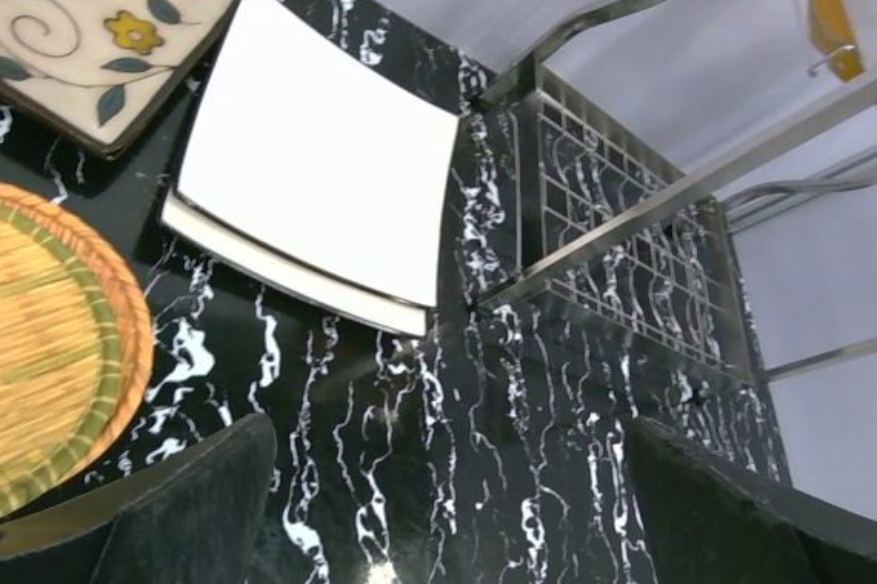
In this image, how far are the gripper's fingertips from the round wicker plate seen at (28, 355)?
278 millimetres.
